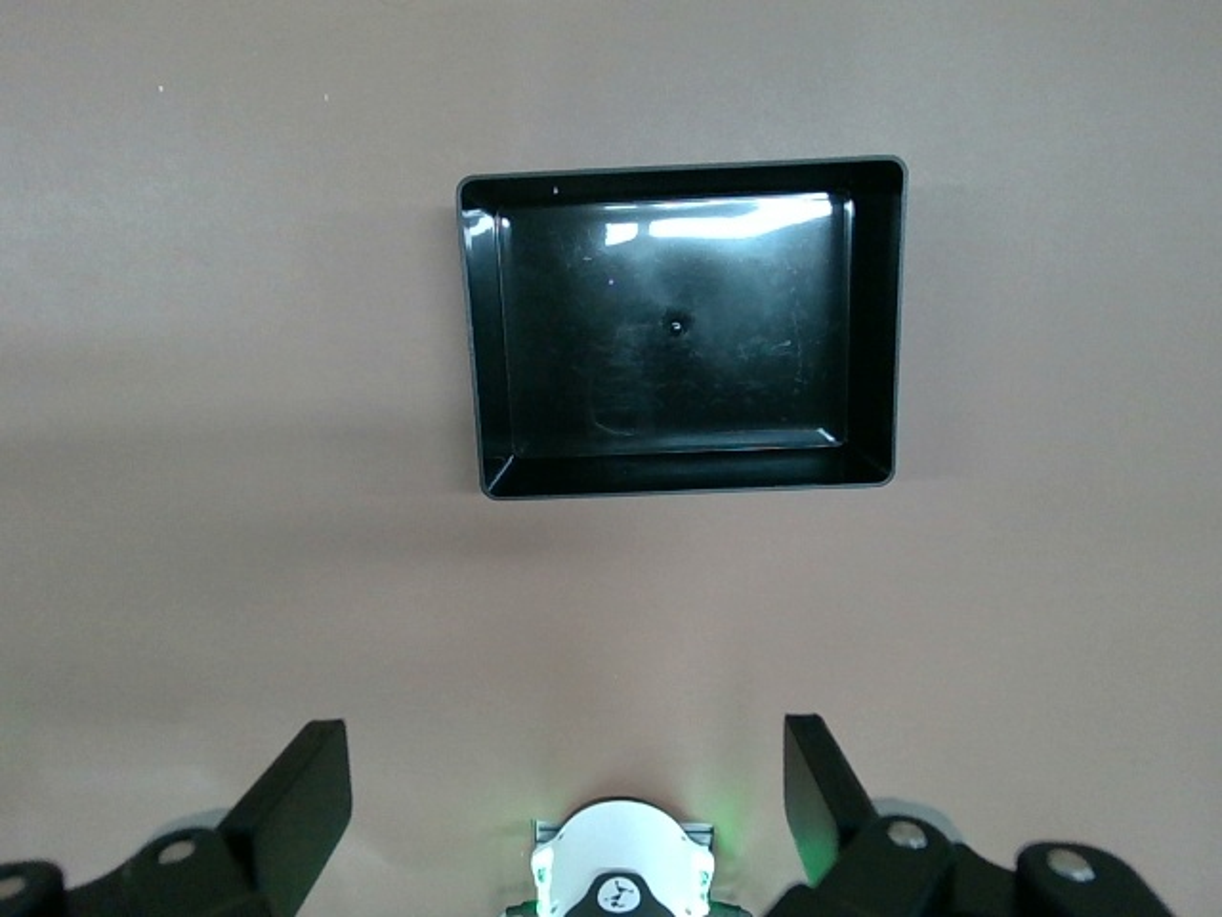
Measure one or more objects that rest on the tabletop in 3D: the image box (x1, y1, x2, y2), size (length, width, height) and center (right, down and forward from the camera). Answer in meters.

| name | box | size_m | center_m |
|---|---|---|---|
| black plastic tray | [458, 159, 905, 499] | [0.338, 0.256, 0.063] | [0.058, -0.102, 0.610] |

